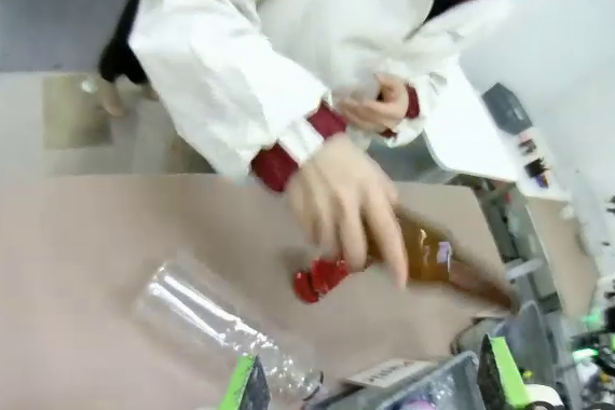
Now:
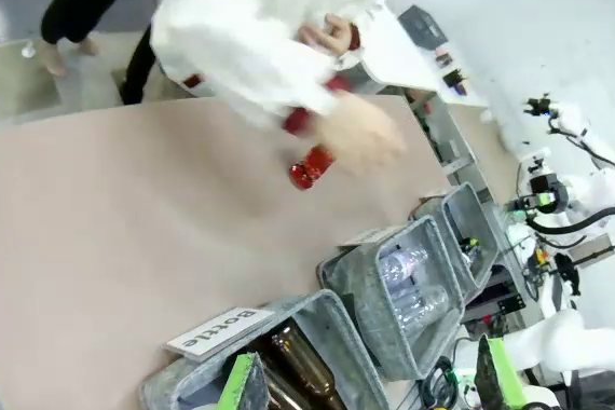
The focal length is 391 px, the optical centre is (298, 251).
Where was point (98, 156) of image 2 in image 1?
[43, 234]
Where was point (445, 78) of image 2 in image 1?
[526, 167]
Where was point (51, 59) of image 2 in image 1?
[109, 98]
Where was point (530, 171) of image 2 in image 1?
[607, 296]
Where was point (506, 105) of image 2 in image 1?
[589, 200]
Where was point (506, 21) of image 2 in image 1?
[594, 107]
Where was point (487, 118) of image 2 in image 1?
[567, 214]
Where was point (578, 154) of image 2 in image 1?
out of view
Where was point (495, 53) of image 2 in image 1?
[581, 142]
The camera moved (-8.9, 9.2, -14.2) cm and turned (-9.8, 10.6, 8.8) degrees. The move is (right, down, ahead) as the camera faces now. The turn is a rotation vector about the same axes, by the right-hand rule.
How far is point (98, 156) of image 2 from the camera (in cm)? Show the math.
Match in image 1: (43, 234)
Lens distortion: too large to triangulate
Depth by eye ≈ 44.1 cm
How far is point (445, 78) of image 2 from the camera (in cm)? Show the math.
Match in image 1: (526, 167)
Lens distortion: too large to triangulate
Depth by eye ≈ 193.3 cm
